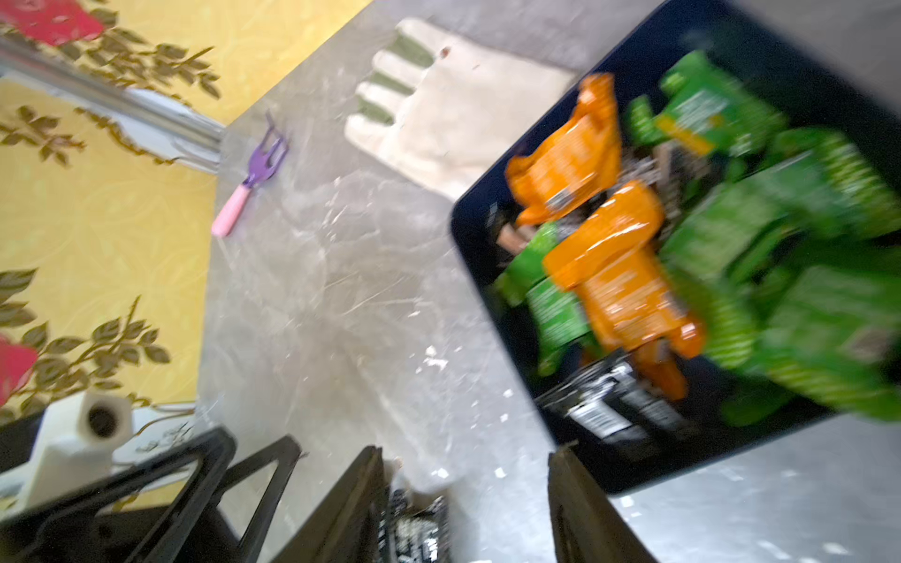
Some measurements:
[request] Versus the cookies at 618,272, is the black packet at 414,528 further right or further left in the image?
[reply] Left.
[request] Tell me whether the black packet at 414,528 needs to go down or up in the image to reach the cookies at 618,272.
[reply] Up.
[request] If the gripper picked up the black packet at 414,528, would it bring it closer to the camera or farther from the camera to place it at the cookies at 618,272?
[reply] Closer.
